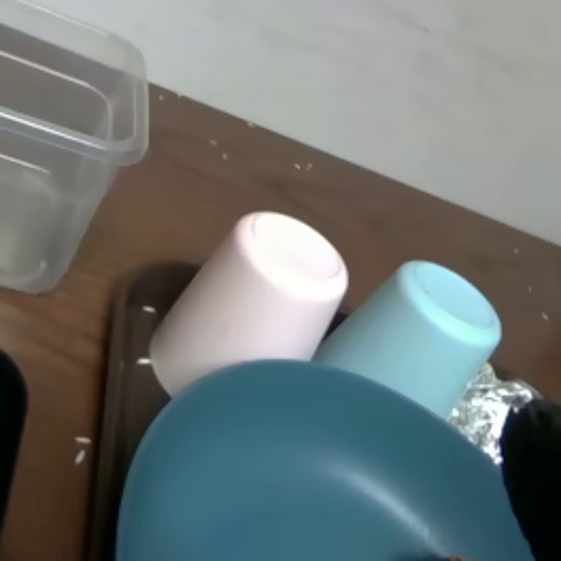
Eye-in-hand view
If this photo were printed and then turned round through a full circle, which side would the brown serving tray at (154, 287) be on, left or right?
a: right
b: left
b
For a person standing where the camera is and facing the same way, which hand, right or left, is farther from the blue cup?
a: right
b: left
b
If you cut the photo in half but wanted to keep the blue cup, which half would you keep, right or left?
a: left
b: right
b
